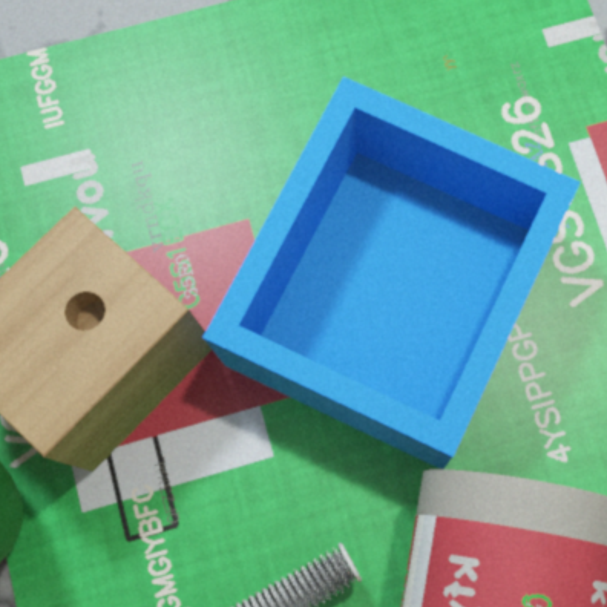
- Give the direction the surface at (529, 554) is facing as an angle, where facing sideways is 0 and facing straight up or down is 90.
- 88 deg
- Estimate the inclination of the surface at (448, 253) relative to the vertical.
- 90 deg
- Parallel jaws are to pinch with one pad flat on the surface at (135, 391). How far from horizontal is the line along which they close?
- 0 deg
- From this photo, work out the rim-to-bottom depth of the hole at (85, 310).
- 1.3 cm
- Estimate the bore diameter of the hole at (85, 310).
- 1.4 cm
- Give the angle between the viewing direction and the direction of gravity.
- 16 deg
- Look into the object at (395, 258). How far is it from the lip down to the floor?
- 3.8 cm
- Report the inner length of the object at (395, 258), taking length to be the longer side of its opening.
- 9.0 cm
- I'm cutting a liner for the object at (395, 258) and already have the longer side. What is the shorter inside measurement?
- 7.6 cm
